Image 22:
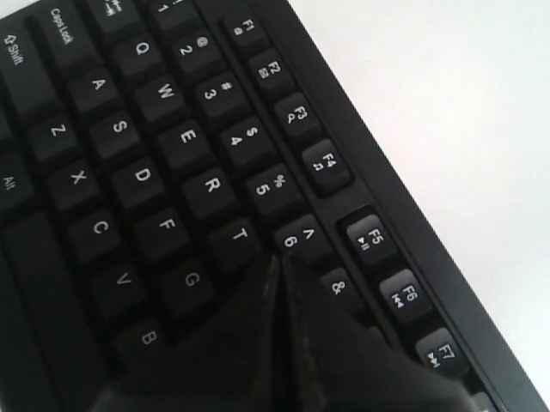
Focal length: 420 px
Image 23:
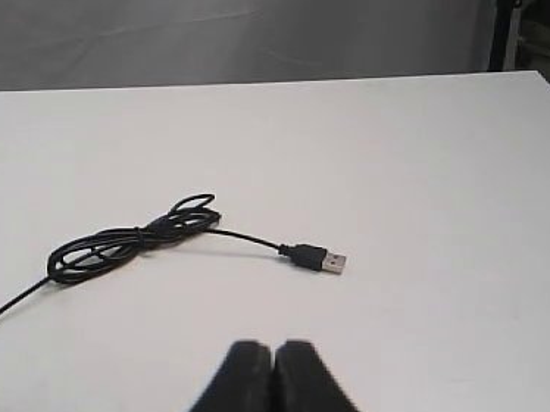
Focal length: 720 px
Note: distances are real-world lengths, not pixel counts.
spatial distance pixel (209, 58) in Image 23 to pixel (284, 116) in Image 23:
569 mm
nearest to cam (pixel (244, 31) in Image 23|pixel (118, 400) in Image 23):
pixel (118, 400) in Image 23
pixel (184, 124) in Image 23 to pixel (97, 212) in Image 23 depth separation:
114 mm
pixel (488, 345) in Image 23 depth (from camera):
384 mm
